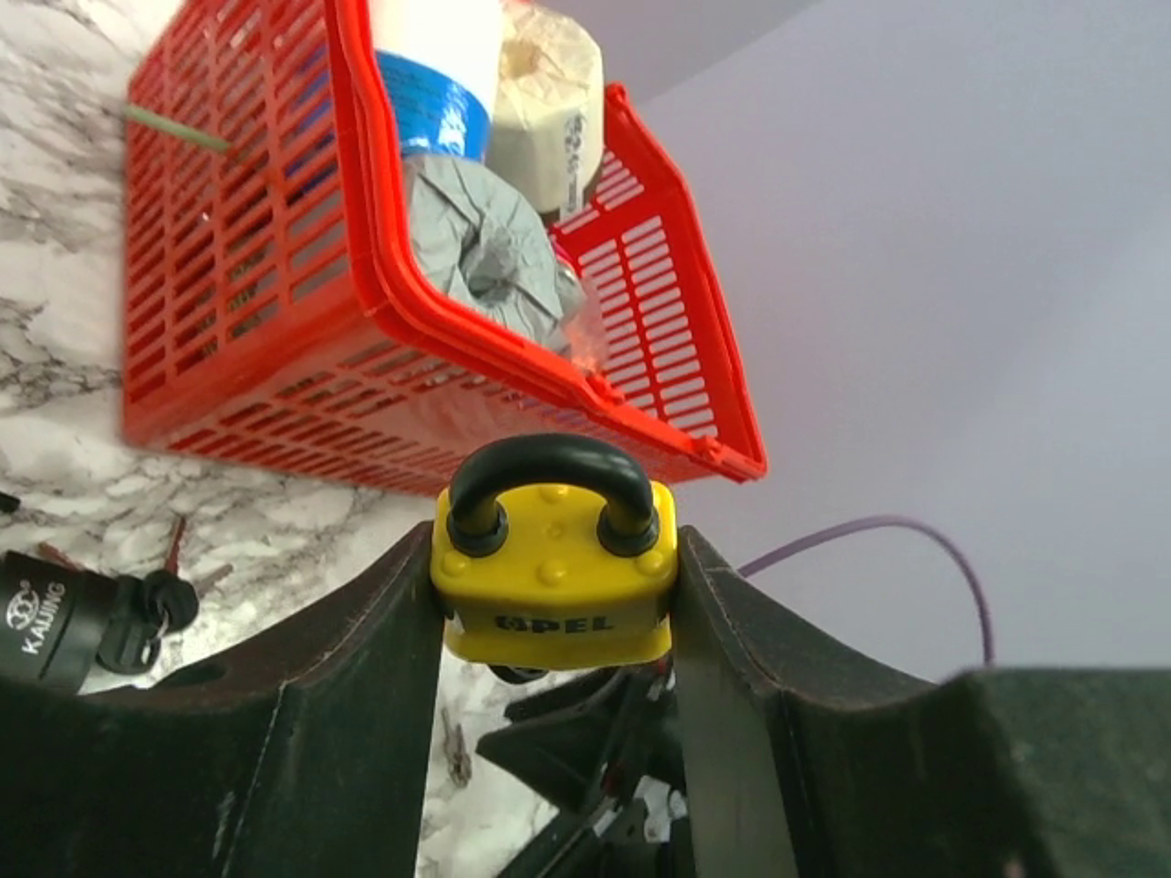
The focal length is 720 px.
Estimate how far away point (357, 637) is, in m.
0.087
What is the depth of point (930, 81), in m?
0.755
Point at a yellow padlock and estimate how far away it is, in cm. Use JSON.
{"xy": [555, 589], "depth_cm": 11.9}
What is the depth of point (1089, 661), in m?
0.704
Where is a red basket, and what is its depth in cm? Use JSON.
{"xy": [275, 366], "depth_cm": 30.9}
